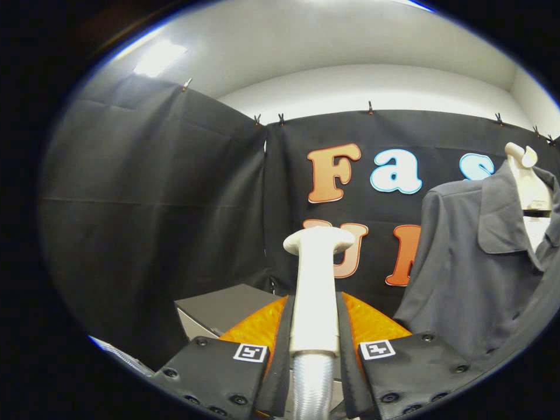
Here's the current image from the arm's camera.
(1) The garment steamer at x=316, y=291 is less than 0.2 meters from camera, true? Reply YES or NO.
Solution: YES.
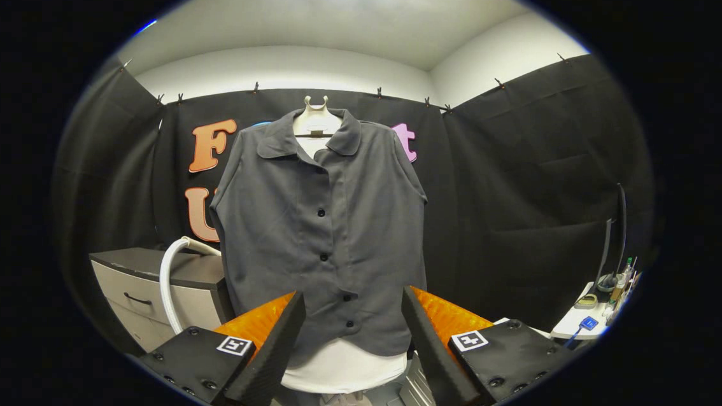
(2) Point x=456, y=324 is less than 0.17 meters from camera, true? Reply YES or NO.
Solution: YES.
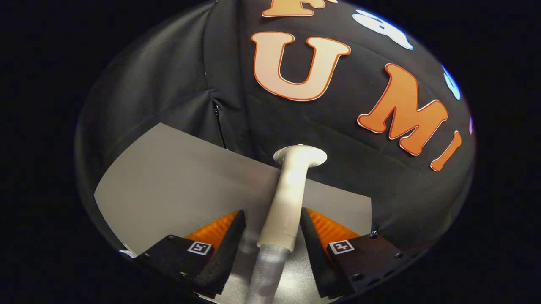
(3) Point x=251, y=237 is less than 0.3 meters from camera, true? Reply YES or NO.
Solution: YES.
